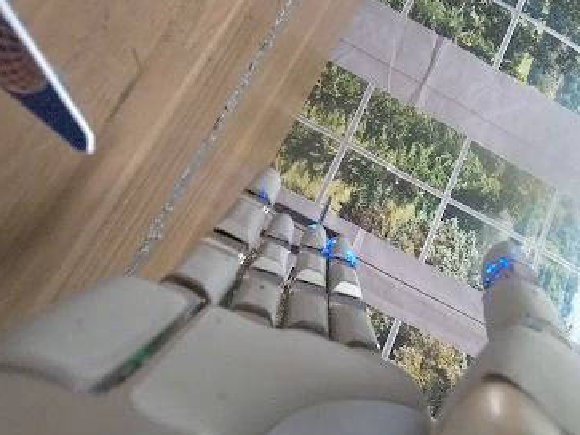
> How far does the camera sit from the spot at pixel (93, 82)?
[a] 4.8 in
[b] 3.2 in
[c] 10.6 in
[d] 7.1 in
[d] 7.1 in
> What's the as-the-crow-flies distance from the spot at pixel (465, 239) to the spot at pixel (264, 80)?
[a] 16.2 in
[b] 9.8 in
[c] 6.0 in
[a] 16.2 in
> Given 9.4 in, is the spot at pixel (262, 58) nearer the camera than that?
[a] Yes
[b] No
[b] No
> What distance separates the spot at pixel (93, 82) from the spot at pixel (63, 32)?
[a] 1.0 in
[b] 0.5 in
[c] 4.0 in
[d] 2.0 in
[a] 1.0 in
> Give an estimate of the distance between the spot at pixel (229, 138) and the spot at pixel (296, 21).
[a] 15.5 in
[b] 9.1 in
[c] 26.5 in
[d] 5.3 in
[d] 5.3 in
